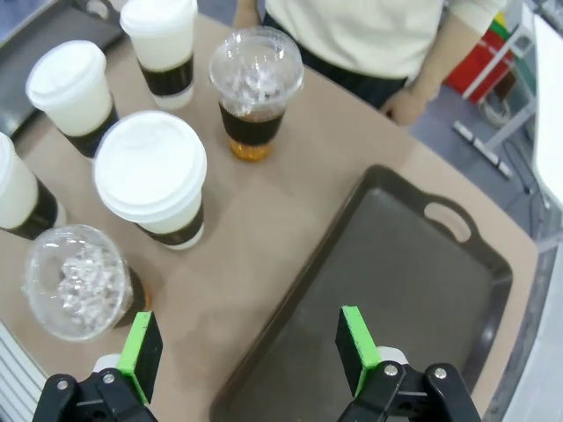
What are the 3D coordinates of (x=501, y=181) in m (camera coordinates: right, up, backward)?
(1.423, 0.250, -1.698)

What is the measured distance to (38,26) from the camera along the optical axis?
0.447m

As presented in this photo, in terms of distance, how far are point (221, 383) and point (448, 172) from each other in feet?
1.474

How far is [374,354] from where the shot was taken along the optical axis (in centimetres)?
10.0

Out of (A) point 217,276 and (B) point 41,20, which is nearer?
(A) point 217,276

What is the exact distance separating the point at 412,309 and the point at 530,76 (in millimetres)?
2741

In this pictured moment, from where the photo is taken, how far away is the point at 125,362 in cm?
9.0

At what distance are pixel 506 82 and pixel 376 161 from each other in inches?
87.92

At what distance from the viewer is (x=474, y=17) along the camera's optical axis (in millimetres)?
368

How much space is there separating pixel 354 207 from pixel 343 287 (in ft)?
0.343

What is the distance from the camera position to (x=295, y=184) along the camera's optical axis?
0.414m

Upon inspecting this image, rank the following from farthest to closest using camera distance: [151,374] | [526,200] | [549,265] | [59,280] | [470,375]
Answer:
[526,200] → [549,265] → [470,375] → [59,280] → [151,374]

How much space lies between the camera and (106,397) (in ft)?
0.230

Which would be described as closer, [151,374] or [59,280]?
[151,374]

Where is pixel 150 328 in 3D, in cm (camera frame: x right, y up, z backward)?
(-5.2, -4.3, -11.4)

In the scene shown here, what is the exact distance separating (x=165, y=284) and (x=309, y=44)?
0.464 m

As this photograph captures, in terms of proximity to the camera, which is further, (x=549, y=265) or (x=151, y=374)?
(x=549, y=265)

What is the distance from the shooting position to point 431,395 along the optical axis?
0.265 feet

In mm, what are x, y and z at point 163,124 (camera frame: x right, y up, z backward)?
(-92, 74, -227)

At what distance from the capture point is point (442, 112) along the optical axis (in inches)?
69.33

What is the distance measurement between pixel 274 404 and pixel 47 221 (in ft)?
1.108

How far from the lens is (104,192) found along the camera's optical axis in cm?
21.2

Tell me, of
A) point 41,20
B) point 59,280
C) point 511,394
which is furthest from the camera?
point 511,394
